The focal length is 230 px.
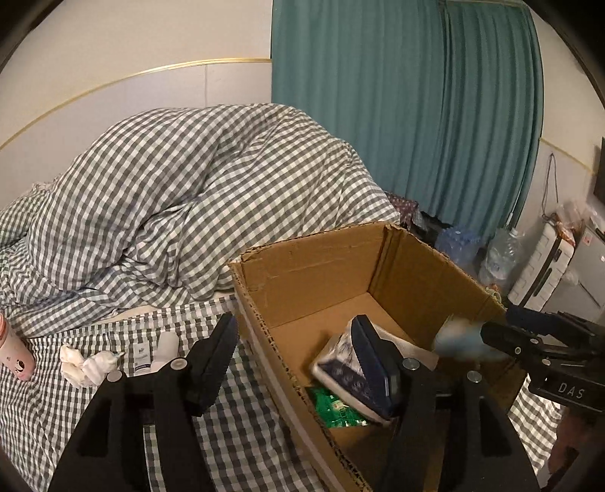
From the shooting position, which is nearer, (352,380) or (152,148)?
(352,380)

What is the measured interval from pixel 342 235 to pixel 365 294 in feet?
0.508

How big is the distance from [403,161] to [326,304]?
5.890 feet

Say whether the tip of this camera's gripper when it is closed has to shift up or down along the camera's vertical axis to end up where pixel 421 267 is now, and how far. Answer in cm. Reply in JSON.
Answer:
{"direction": "up", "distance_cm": 2.4}

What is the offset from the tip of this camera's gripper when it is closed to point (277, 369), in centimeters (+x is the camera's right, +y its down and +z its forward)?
(-1.1, 4.5, 2.6)

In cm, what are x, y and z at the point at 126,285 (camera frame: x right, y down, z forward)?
(-31.1, 4.9, 35.1)

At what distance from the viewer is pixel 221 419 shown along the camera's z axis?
9.02 inches

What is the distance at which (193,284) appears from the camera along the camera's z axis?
0.361 metres

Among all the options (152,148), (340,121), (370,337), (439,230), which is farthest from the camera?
(439,230)

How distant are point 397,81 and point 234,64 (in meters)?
1.152

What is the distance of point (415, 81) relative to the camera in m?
1.212

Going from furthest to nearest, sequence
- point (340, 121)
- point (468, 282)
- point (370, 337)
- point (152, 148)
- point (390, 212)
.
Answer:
point (340, 121) → point (390, 212) → point (152, 148) → point (468, 282) → point (370, 337)

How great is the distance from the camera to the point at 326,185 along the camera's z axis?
425 millimetres

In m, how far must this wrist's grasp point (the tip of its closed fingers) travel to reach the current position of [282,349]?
0.201

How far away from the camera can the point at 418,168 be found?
1.731 meters

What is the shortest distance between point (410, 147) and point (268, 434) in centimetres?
202.6

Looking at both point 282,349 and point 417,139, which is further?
point 417,139

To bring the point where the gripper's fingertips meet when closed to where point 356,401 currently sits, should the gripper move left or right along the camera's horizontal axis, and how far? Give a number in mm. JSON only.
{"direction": "right", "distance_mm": 67}

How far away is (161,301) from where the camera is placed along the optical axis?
37.6cm

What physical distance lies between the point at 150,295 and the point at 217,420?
25.7 centimetres

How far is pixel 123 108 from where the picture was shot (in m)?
0.702

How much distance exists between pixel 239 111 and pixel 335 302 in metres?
0.387

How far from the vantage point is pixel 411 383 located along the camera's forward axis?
2.73 inches

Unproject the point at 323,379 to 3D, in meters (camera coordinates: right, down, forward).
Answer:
(0.034, 0.137, 0.241)

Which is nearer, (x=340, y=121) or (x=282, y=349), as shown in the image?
(x=282, y=349)

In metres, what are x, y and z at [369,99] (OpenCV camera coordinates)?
(0.512, -1.073, 1.237)

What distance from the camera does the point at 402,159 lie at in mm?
1649
